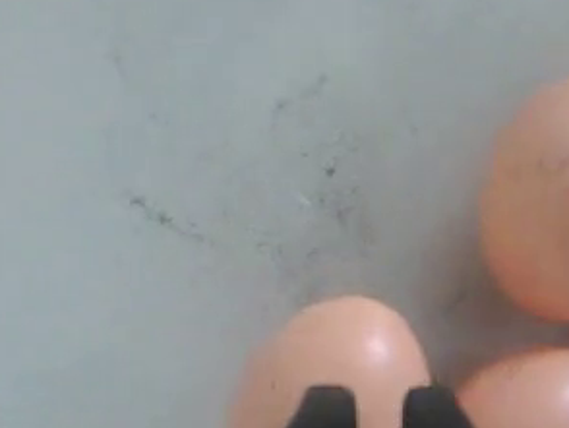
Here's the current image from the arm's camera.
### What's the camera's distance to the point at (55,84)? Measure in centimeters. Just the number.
23.7

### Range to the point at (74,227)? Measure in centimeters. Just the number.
23.0

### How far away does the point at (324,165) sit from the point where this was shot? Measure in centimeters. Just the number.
23.7

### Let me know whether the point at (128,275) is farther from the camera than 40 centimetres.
no

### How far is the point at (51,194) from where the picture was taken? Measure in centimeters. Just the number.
23.2

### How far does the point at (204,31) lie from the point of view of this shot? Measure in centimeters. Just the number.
24.3

